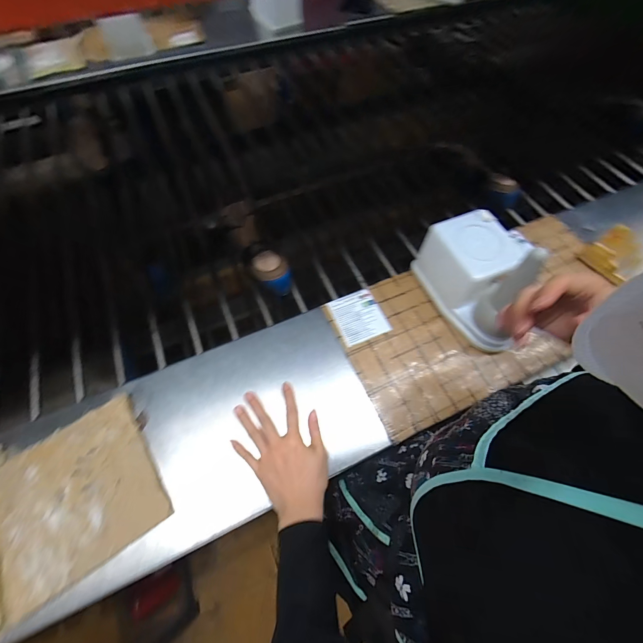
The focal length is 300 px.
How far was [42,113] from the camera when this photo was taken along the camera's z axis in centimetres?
85.2

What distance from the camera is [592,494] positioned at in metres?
0.131

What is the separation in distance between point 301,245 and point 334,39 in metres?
0.785

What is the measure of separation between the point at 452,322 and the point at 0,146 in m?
1.294

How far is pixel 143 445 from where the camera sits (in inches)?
15.78

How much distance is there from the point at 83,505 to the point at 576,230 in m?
0.904

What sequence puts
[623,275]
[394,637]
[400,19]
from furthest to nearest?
[400,19], [623,275], [394,637]

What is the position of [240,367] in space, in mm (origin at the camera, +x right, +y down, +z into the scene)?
(-123, 70, 457)

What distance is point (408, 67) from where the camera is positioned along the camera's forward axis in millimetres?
1156

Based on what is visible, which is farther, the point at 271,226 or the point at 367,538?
the point at 271,226

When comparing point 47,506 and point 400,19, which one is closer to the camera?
point 47,506

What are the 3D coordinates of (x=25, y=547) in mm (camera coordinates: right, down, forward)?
(-344, 263, 348)

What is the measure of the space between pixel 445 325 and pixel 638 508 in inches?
14.61

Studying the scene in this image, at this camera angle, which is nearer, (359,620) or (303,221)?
(359,620)

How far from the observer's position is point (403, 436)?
40.6cm

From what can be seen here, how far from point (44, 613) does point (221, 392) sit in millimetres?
281

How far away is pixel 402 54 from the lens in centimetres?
109.7

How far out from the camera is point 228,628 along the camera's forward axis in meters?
0.928

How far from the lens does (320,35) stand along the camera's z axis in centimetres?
100.6

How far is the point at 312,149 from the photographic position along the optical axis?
1.163 m

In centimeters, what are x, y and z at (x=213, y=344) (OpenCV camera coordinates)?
(-38.1, 8.1, 105.0)

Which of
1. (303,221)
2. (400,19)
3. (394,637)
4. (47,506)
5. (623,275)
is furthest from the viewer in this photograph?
(303,221)

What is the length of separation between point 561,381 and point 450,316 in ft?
0.720
